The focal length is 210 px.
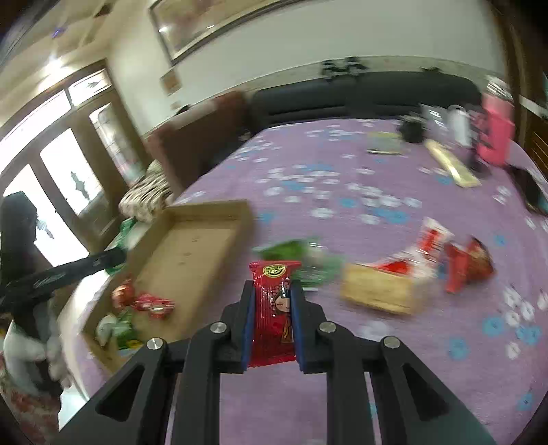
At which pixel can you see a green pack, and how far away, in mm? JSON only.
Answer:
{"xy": [291, 253], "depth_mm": 216}

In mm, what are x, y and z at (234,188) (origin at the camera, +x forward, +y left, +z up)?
(423, 80, 89)

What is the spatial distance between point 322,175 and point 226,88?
190.8 cm

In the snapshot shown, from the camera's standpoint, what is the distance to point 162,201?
1.593 meters

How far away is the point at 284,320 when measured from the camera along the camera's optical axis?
0.338 ft

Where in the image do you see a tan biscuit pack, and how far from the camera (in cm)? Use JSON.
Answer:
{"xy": [376, 291], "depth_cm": 17.0}

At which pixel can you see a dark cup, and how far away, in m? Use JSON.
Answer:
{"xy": [411, 132], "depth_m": 0.353}

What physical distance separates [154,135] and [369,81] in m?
1.407

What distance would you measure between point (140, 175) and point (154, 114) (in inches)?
38.53

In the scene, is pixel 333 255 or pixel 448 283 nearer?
pixel 448 283

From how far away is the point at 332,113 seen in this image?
4.012 feet

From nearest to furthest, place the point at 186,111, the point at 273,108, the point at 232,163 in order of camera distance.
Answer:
the point at 232,163 < the point at 186,111 < the point at 273,108

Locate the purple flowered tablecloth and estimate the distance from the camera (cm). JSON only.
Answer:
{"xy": [308, 178], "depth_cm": 36.9}

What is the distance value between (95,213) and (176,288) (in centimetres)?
302.6

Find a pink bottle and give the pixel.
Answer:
[496, 134]

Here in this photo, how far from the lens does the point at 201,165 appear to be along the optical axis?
1418mm

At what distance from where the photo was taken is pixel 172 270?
0.967 feet

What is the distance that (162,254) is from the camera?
33.4 cm

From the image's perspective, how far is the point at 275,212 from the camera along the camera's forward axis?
12.78 inches

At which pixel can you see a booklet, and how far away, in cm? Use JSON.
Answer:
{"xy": [383, 144], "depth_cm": 38.1}

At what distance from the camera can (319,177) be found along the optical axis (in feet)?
1.181

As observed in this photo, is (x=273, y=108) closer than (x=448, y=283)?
No

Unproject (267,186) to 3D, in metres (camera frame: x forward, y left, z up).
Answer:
(0.391, 0.010, 0.086)
